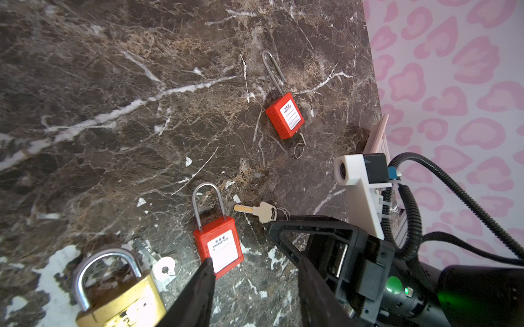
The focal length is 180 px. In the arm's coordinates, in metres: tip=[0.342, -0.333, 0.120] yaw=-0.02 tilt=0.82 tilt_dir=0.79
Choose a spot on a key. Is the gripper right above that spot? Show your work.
Key: at (264, 210)
Spot straight below the gripper: (187, 227)
Offset right in the image ≈ 0.090 m
Offset up in the image ≈ 0.009 m
Image right, in the arm's axes = (cos(yaw), sin(yaw)) = (cos(-0.02), sin(-0.02)) = (1.000, -0.020)
Image up, in the arm's axes = (-sin(yaw), cos(yaw)) = (0.020, 1.000)
Move = offset right × image right + offset up × image up = 0.090 × (1.000, -0.020) + 0.009 × (0.020, 1.000) = (0.090, 0.007) m
Goal = tip + move = (0.342, -0.333) + (0.090, 0.007) = (0.432, -0.326) m
Distance to move = √(0.090² + 0.007²) = 0.090 m
Lined up (within 0.02 m)? 0.090 ≥ 0.02, so no
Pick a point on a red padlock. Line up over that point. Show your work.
Red padlock: at (217, 240)
Spot straight below the gripper: (187, 227)
Offset right in the image ≈ 0.022 m
Offset up in the image ≈ -0.011 m
Image right, in the arm's axes = (cos(yaw), sin(yaw)) = (cos(-0.02), sin(-0.02)) = (1.000, -0.020)
Image up, in the arm's axes = (-sin(yaw), cos(yaw)) = (0.020, 1.000)
Move = offset right × image right + offset up × image up = 0.022 × (1.000, -0.020) + (-0.011) × (0.020, 1.000) = (0.022, -0.011) m
Goal = tip + move = (0.342, -0.333) + (0.022, -0.011) = (0.364, -0.344) m
Distance to move = √(0.022² + (-0.011)²) = 0.025 m
Lined up already (within 0.02 m)? 0.025 ≥ 0.02, so no
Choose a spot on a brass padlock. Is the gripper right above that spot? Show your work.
Brass padlock: at (130, 305)
Spot straight below the gripper: (187, 227)
Offset right in the image ≈ -0.046 m
Offset up in the image ≈ -0.046 m
Image right, in the arm's axes = (cos(yaw), sin(yaw)) = (cos(-0.02), sin(-0.02)) = (1.000, -0.020)
Image up, in the arm's axes = (-sin(yaw), cos(yaw)) = (0.020, 1.000)
Move = offset right × image right + offset up × image up = -0.046 × (1.000, -0.020) + (-0.046) × (0.020, 1.000) = (-0.047, -0.045) m
Goal = tip + move = (0.342, -0.333) + (-0.047, -0.045) = (0.295, -0.378) m
Distance to move = √((-0.047)² + (-0.045)²) = 0.065 m
Lined up (within 0.02 m)? 0.065 ≥ 0.02, so no
